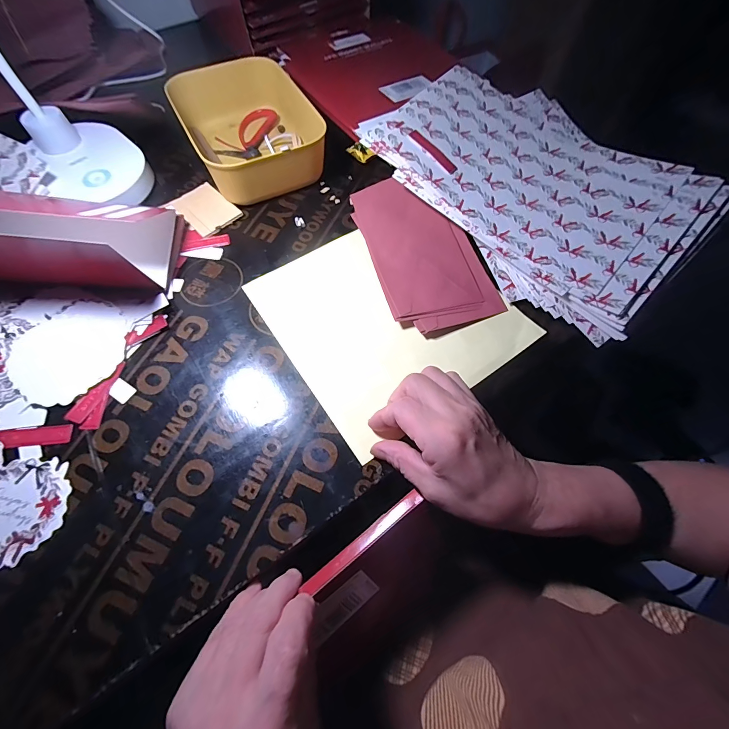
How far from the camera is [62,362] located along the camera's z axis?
0.30 metres

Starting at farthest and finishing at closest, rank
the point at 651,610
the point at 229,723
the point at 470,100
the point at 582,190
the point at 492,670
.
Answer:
the point at 470,100 > the point at 582,190 > the point at 651,610 > the point at 492,670 > the point at 229,723

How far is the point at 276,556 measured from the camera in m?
0.25

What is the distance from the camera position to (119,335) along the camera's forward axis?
1.028ft

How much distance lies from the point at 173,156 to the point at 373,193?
0.862ft

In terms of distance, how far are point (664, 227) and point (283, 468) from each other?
1.331 ft

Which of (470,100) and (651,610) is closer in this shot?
(651,610)

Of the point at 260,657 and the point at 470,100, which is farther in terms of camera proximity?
the point at 470,100

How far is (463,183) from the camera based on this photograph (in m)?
0.36

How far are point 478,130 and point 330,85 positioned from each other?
0.21m

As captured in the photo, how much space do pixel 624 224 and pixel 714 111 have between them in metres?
1.01

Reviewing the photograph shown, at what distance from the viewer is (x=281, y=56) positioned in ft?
1.58

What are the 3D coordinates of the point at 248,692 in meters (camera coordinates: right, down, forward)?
(-0.057, 0.161, 0.168)

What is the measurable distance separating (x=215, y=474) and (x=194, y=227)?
0.27 m

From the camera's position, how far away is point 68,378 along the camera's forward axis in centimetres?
29.4

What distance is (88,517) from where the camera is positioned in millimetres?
257

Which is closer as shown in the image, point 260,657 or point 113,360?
point 260,657

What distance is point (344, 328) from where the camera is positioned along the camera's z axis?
1.109ft

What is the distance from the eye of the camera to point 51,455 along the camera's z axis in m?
0.28

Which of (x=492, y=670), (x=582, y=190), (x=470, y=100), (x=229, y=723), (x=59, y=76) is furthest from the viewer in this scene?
(x=59, y=76)

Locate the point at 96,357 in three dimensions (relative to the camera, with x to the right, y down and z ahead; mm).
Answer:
(-236, -6, 303)

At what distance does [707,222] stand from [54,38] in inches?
30.67

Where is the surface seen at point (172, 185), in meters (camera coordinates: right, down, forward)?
(-0.232, -0.217, 0.415)
